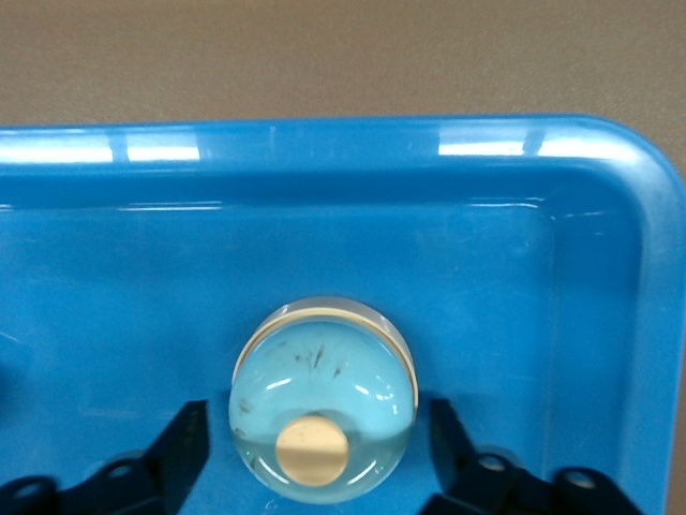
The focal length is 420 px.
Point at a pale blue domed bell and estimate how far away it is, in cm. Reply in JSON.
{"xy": [323, 396], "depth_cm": 11.6}
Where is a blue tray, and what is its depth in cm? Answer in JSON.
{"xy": [601, 268], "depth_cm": 12.4}
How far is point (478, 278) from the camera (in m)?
0.144
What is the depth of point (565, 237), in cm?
13.6
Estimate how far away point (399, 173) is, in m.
0.115
